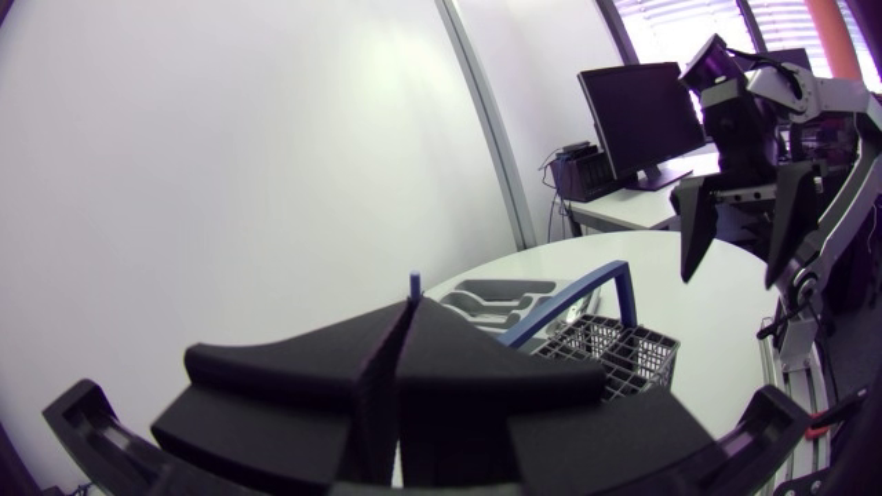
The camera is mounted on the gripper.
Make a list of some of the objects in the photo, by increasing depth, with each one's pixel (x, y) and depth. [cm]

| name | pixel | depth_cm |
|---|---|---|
| gray cutlery tray | [496, 306] | 66.3 |
| white desk | [623, 208] | 103.3 |
| black computer monitor | [644, 117] | 105.6 |
| black desktop computer | [583, 174] | 125.0 |

